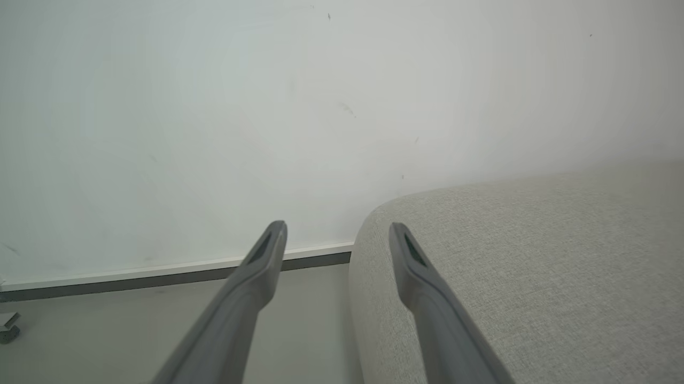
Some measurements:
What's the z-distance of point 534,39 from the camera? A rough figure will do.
Around 50 cm.
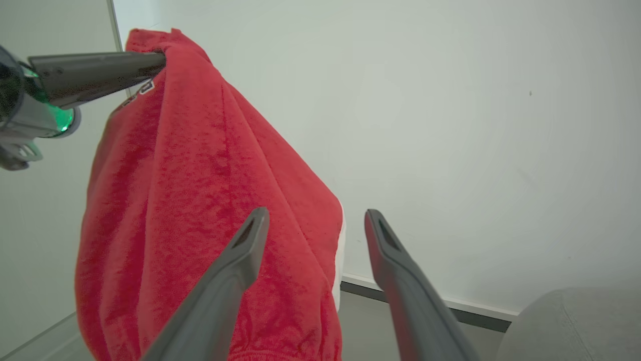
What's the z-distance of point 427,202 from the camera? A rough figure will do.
Around 61 cm.
